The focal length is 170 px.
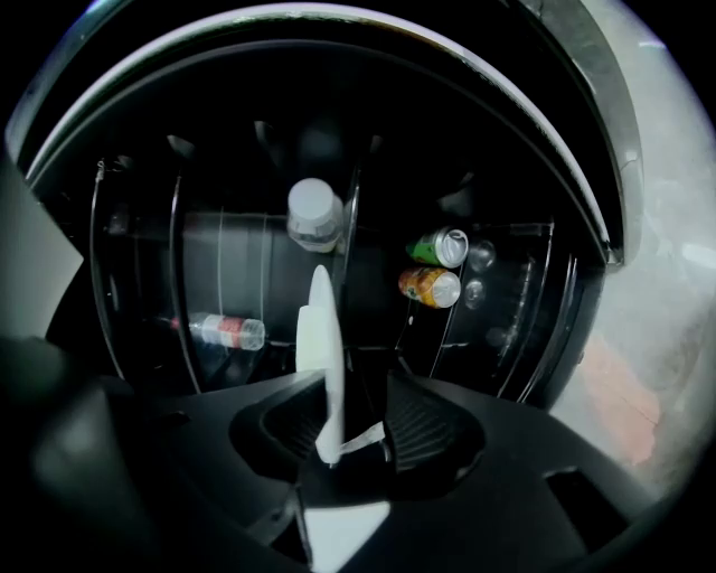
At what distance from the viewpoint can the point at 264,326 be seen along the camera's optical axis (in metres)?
0.346

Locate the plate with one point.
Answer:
[318,336]

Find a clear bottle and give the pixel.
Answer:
(227, 331)

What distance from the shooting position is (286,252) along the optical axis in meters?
0.320

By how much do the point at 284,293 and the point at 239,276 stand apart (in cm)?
10.6

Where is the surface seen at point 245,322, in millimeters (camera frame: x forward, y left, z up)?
(305, 230, -73)

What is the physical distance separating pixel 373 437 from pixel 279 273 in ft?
1.050

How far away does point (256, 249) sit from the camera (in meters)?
0.310

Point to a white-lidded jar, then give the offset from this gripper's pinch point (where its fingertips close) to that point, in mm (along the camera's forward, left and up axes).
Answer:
[313, 213], offset (27, 30, 115)

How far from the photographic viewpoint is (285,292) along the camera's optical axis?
0.338 meters

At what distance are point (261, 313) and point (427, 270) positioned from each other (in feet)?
1.126

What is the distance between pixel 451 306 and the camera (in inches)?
9.88

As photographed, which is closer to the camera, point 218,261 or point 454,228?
point 454,228

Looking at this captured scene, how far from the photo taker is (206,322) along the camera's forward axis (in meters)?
0.277

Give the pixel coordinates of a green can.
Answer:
[437, 247]

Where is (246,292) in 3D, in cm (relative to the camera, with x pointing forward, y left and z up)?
(32.6, 24.0, -1.2)

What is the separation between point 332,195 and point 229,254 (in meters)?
0.300

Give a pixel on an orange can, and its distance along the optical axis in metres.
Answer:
(429, 285), 0.234 metres

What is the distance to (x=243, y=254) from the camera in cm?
30.9

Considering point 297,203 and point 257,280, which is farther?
point 257,280

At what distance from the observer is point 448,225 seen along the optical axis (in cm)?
21.9
